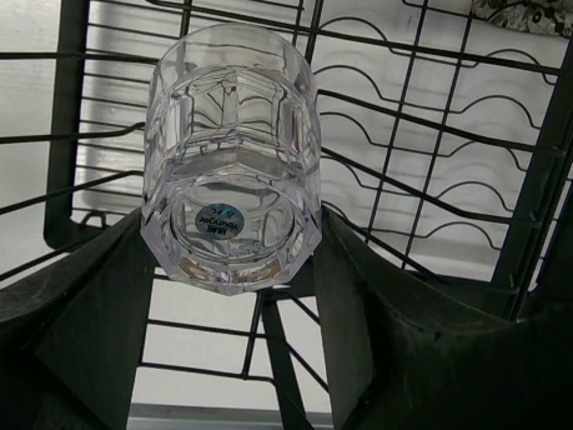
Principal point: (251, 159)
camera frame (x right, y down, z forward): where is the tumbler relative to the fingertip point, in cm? 0.1, -1.9, -3.1
